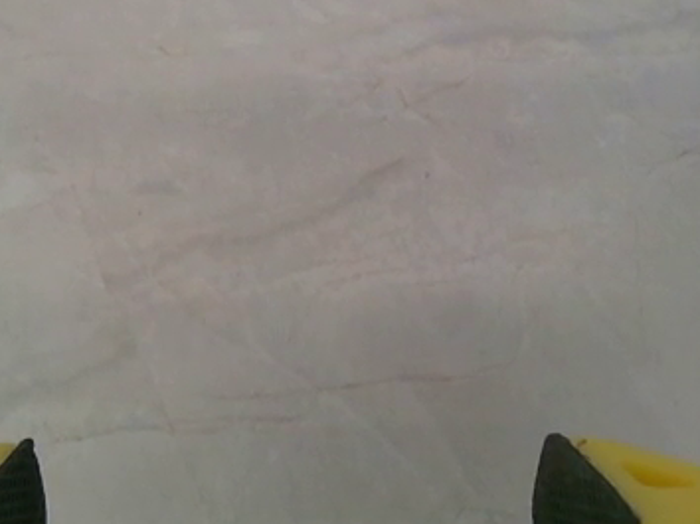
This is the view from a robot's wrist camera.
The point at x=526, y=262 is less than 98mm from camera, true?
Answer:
No.
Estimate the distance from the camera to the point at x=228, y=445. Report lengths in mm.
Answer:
About 190mm.
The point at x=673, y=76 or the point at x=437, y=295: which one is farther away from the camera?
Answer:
The point at x=673, y=76.
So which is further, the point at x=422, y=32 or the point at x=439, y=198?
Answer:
The point at x=422, y=32.
